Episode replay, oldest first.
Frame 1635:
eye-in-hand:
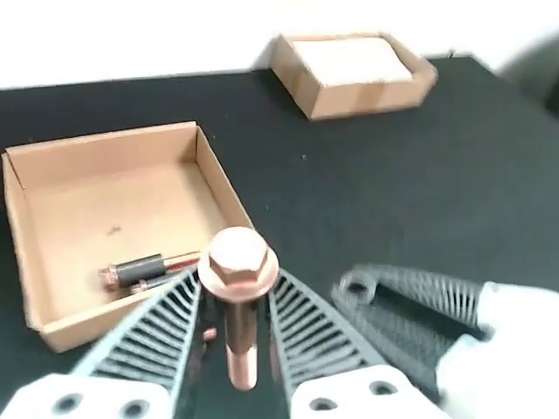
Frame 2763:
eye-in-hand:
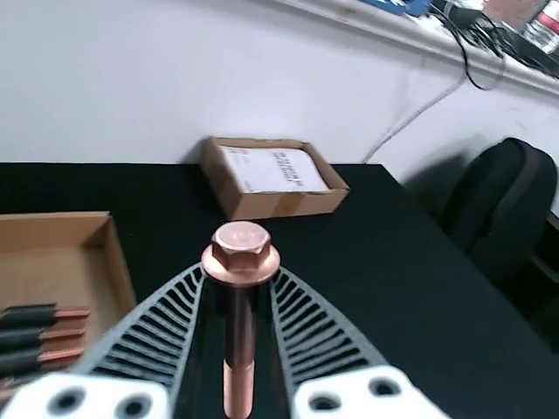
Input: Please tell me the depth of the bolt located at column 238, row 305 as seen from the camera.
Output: Roughly 11.2 cm.
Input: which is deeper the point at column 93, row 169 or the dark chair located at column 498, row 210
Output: Farther: the dark chair located at column 498, row 210
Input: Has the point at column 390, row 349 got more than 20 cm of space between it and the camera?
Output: yes
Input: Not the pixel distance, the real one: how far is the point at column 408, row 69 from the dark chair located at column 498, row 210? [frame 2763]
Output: approx 44.0 cm
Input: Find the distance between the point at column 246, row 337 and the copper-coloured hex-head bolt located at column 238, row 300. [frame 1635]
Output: approx 2.1 cm
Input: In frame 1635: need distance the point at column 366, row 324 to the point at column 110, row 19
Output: They're about 38.3 cm apart.
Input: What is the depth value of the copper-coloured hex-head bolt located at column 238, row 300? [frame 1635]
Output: Around 10.7 cm.
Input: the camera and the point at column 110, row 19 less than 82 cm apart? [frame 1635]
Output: yes
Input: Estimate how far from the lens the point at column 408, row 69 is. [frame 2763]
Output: The camera is 63.2 cm from the point at column 408, row 69.
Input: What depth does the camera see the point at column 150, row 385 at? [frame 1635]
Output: Its depth is about 7.5 cm.
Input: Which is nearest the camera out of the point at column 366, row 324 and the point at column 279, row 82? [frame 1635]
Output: The nearer one is the point at column 366, row 324.
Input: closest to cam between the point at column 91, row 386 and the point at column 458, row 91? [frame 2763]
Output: The point at column 91, row 386 is the nearer one.
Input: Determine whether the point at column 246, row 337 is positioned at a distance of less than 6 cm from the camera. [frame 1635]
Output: no
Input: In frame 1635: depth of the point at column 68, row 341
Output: Roughly 25.6 cm from the viewpoint.
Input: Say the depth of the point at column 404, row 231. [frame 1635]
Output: It's about 38.4 cm away.
